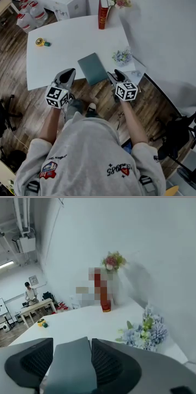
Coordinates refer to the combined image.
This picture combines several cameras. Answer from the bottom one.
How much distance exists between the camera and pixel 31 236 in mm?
1724

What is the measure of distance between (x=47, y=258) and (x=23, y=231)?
3.834ft

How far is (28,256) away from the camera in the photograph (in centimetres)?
291.1

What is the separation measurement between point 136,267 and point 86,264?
609mm

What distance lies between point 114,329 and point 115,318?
0.085 meters

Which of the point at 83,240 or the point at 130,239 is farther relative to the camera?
the point at 83,240

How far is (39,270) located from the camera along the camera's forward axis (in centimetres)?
403.3

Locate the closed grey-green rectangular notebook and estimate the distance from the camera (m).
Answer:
(69, 369), 0.197 m

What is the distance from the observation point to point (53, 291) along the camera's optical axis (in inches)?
141.74

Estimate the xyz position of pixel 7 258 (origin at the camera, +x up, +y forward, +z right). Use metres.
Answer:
(1.902, 2.214, -4.110)

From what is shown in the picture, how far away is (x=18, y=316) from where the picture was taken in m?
3.008

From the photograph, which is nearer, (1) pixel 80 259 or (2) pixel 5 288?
(1) pixel 80 259

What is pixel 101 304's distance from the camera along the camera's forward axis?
0.539 m

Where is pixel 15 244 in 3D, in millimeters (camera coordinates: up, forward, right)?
(1772, 1533, -2532)

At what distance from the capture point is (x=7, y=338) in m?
1.669

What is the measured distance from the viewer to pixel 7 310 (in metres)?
2.691

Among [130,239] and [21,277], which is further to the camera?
[21,277]

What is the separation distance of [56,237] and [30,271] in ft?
13.010
